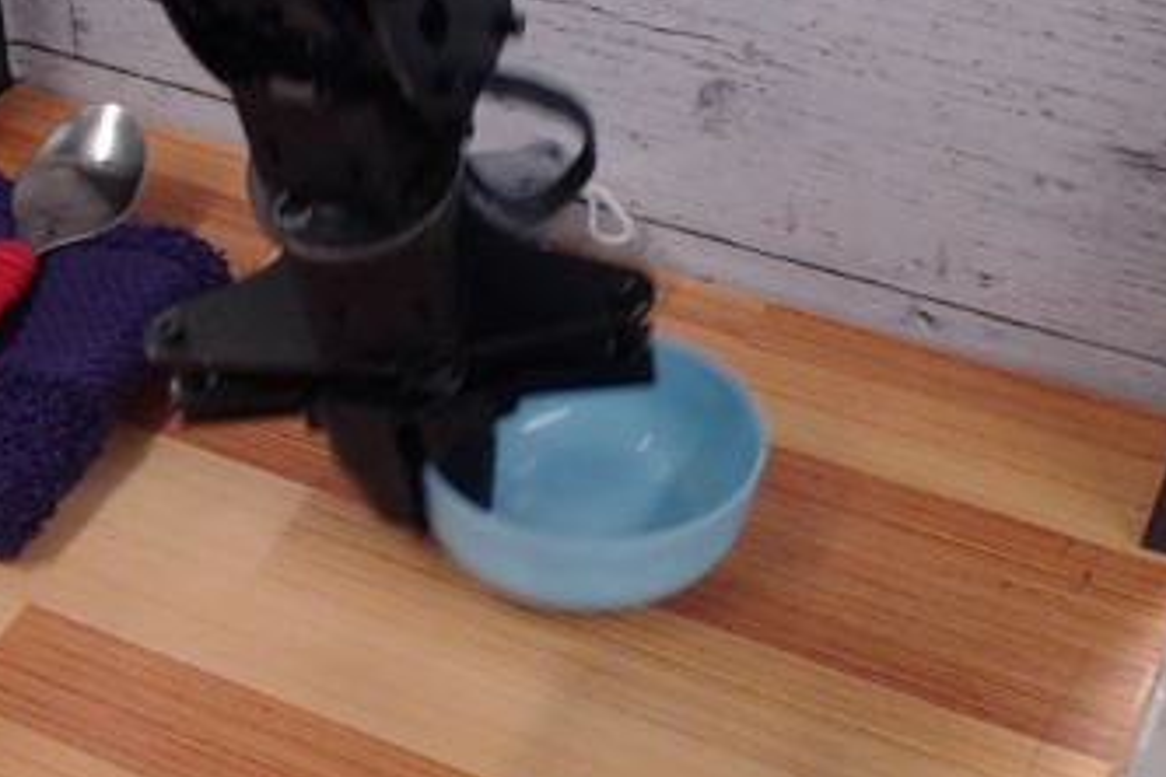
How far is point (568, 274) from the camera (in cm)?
42.2
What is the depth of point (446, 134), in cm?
36.6
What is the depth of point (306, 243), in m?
0.38
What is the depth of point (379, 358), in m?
0.42
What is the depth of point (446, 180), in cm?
38.3
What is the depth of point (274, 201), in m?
0.39
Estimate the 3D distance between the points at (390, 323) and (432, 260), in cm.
2.1
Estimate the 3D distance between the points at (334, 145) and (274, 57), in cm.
1.8
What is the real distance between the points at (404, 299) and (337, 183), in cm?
3.7
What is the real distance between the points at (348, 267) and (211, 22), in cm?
5.0
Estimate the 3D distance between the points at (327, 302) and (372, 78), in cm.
6.2
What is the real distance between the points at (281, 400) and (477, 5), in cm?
11.0
